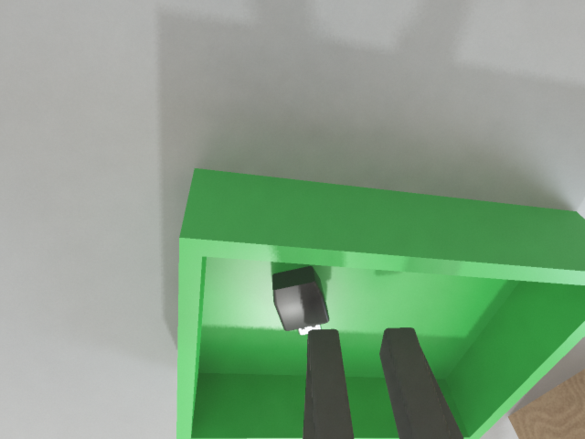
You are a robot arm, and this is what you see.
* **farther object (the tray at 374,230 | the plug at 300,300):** the plug
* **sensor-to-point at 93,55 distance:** 3.2 in
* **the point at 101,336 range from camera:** 5.5 in
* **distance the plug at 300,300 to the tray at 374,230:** 1.5 in
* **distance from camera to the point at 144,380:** 6.2 in
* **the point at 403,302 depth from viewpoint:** 5.4 in
